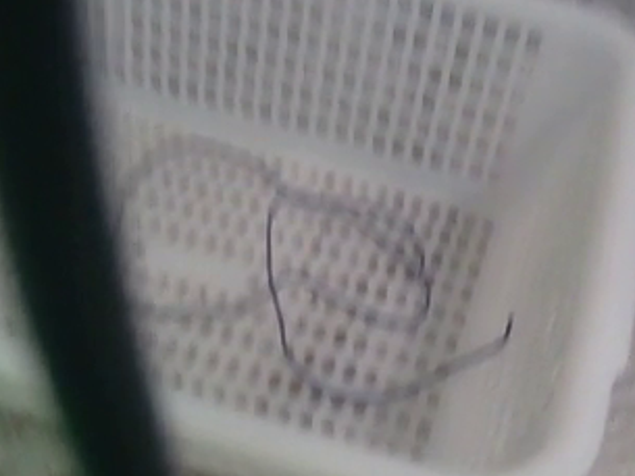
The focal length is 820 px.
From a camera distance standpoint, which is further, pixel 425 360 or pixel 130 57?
pixel 130 57

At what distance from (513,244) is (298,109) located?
13.2 centimetres

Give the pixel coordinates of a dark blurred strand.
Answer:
[75, 296]

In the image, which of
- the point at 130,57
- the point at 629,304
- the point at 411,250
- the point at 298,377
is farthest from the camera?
the point at 130,57

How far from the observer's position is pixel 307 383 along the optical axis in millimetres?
344

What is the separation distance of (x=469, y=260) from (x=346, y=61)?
0.116m

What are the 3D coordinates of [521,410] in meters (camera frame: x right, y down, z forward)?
(0.066, 0.056, 0.256)

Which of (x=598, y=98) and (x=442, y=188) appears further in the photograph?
(x=442, y=188)

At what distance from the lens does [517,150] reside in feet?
1.324

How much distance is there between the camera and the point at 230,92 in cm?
44.7

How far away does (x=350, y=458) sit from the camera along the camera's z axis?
209 millimetres

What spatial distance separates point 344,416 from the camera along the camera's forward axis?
1.093 feet

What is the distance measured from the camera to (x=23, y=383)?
0.737 feet

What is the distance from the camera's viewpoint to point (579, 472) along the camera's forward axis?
0.209 m

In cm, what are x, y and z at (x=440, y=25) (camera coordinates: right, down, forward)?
(5.8, -9.8, 39.1)

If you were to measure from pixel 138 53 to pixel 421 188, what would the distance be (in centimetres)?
16.5

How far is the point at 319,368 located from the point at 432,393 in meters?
0.050

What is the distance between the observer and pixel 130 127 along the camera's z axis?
454mm
